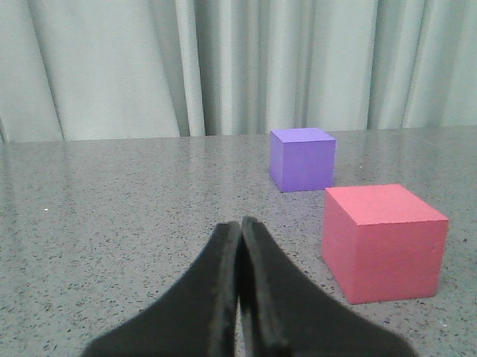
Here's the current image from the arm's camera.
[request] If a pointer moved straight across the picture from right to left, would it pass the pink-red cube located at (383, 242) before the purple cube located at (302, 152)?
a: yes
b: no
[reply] a
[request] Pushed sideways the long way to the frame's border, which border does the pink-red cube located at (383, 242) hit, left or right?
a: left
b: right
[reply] a
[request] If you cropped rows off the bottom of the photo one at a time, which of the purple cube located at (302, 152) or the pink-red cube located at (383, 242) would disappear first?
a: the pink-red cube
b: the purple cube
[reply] a
